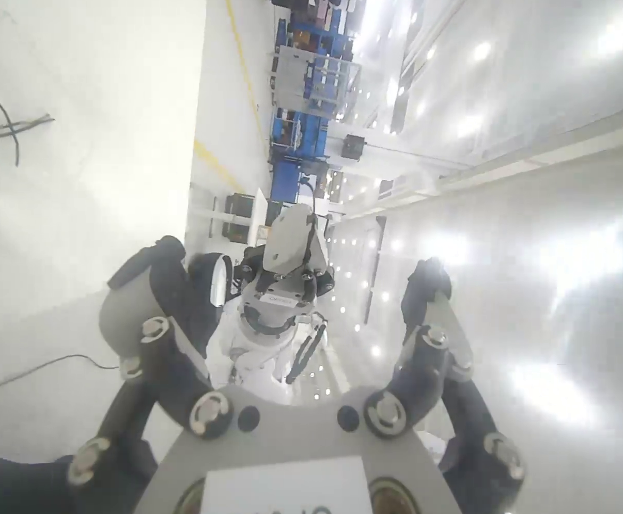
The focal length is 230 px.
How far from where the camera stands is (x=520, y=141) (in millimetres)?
4042

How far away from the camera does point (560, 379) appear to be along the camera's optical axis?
3.486 m

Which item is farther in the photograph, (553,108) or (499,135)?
(499,135)

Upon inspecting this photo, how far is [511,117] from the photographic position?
13.572 ft

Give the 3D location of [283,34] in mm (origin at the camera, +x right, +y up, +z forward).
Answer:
(-542, 4263, 4357)

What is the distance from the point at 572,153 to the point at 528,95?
1.184 metres

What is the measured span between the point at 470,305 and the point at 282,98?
5701 millimetres

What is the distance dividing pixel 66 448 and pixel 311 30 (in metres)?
6.401

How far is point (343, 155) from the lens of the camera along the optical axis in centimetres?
594.0

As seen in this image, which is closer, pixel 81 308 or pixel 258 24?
pixel 81 308

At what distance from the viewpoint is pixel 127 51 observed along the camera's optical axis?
11.78 inches

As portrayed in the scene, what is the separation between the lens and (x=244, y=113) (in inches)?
124.10

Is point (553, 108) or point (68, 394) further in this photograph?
point (553, 108)

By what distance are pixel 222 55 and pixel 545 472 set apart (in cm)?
665.3

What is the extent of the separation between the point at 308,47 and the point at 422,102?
3066mm

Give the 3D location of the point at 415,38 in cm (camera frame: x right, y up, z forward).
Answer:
(235.7, 500.4, 529.6)

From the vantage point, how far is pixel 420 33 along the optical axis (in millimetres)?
5246

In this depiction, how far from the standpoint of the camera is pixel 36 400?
923mm

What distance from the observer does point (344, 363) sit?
21.420 feet

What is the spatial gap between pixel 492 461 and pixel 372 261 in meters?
7.093

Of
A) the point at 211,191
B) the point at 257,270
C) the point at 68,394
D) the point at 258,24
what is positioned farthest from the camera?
the point at 258,24

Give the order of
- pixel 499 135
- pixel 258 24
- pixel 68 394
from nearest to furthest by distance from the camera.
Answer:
pixel 68 394, pixel 258 24, pixel 499 135

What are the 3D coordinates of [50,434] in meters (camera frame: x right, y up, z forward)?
(-1.178, -0.799, 1.007)
